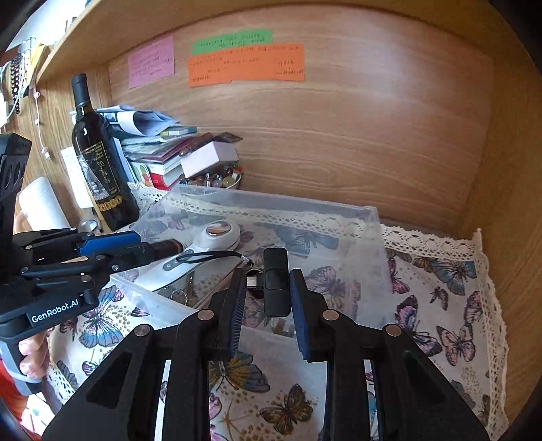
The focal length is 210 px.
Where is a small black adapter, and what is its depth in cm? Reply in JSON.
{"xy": [276, 281], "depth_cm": 11.9}
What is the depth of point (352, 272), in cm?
23.3
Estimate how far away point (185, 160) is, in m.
0.312
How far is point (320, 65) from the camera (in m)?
0.226
